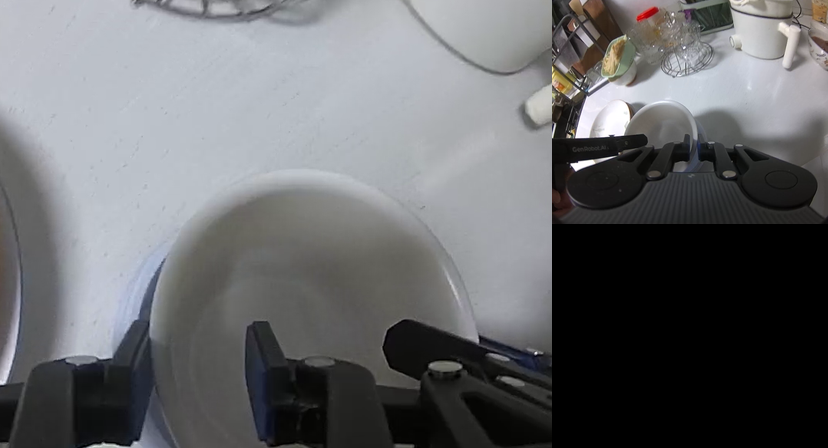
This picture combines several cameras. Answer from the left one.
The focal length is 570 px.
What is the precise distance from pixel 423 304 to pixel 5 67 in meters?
0.226

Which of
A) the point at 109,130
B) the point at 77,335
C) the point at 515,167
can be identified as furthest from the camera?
the point at 515,167

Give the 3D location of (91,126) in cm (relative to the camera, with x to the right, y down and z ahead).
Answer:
(-9.1, -4.8, 27.2)

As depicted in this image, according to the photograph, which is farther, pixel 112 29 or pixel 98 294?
pixel 112 29

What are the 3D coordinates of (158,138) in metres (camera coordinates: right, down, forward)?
(-0.059, -0.044, 0.287)

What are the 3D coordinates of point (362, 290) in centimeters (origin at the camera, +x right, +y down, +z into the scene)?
(3.2, 2.4, 21.0)

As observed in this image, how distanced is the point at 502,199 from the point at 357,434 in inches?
13.67

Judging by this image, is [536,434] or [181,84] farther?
[181,84]

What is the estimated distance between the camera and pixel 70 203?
25.4cm

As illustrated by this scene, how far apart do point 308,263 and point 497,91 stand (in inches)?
12.16

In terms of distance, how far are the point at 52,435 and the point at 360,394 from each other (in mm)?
52

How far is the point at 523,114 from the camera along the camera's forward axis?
0.442 m

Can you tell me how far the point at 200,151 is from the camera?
0.968 ft

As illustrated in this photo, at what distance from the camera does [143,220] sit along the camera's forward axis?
0.880 ft

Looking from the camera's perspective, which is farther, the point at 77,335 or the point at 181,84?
the point at 181,84

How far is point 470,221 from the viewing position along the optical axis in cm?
36.7

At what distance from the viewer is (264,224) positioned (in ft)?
0.633

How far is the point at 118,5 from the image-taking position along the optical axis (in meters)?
0.303

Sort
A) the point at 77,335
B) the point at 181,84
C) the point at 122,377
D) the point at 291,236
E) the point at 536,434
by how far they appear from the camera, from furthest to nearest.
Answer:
the point at 181,84, the point at 77,335, the point at 291,236, the point at 122,377, the point at 536,434

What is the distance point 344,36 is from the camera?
1.230 feet

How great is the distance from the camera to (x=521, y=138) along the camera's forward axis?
429 mm

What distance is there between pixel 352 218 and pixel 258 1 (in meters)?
0.206

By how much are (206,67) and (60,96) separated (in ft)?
0.283
